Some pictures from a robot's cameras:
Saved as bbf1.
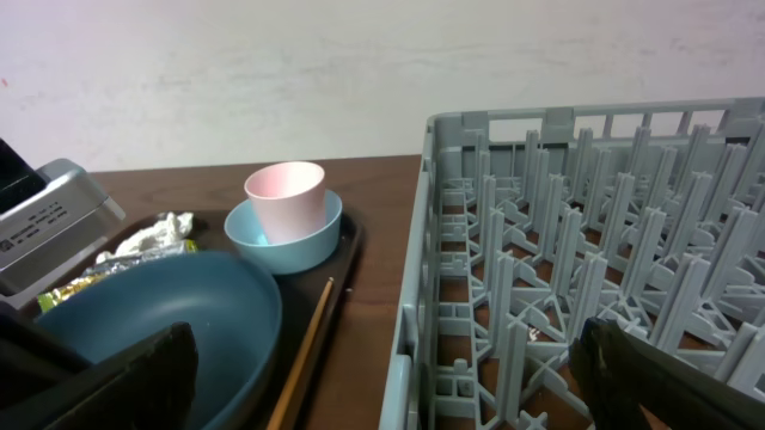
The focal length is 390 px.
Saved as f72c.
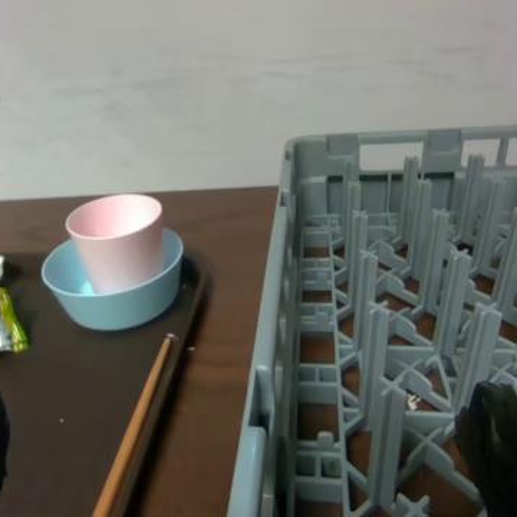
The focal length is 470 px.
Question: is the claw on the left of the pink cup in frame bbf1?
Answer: no

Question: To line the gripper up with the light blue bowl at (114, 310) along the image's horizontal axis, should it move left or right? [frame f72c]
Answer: left

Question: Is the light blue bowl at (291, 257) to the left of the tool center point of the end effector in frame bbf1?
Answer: yes

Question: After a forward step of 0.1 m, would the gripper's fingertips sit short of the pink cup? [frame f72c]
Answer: yes

